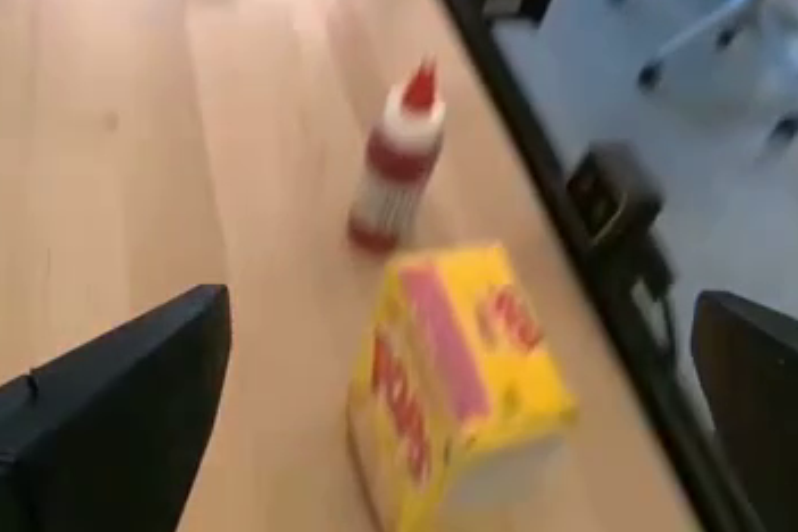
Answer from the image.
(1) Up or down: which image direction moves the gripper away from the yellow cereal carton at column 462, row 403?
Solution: up
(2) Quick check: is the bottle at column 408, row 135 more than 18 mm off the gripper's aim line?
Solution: yes
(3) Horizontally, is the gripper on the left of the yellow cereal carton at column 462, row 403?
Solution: yes
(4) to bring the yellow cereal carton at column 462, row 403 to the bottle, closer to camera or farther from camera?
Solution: farther
